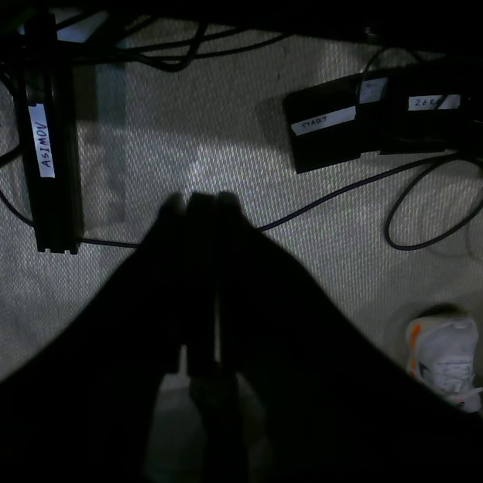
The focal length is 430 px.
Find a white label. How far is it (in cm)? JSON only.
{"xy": [38, 117], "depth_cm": 47.2}
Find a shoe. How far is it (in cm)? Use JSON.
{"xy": [440, 335], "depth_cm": 75.4}
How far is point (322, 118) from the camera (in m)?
0.556
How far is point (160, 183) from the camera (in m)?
0.602
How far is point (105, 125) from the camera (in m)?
0.546
